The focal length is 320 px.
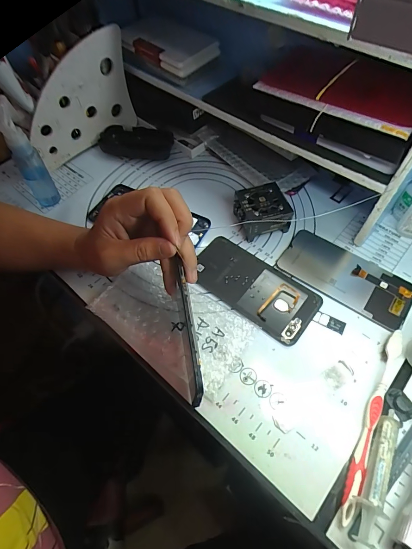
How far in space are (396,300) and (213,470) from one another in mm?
742

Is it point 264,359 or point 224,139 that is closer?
point 264,359

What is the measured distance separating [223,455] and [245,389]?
465 millimetres

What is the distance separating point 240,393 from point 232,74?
1.305 ft

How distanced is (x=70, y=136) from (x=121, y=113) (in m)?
0.086

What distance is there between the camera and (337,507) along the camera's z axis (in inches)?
10.29

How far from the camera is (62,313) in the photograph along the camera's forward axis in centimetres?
77.8

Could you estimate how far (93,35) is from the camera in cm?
39.3

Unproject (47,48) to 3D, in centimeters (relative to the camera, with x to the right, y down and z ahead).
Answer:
(-20.1, -28.8, 40.7)

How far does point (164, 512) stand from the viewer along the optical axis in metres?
0.823

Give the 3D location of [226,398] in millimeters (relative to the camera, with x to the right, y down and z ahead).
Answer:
(20, 120, 310)

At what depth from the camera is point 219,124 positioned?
440 millimetres

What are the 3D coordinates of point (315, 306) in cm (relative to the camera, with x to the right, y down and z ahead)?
(12.2, 3.5, 35.6)

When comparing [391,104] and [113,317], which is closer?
[113,317]

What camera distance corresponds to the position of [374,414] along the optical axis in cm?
29.2

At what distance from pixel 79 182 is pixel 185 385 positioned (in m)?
0.324

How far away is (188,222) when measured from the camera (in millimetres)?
288

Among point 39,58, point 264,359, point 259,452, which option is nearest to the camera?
point 259,452

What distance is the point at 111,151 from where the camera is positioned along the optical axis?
0.486 m

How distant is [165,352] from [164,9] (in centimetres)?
40.3

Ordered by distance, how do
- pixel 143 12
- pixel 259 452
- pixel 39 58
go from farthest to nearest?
pixel 143 12 > pixel 39 58 > pixel 259 452

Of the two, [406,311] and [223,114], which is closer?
[406,311]

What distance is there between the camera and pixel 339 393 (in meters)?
0.309
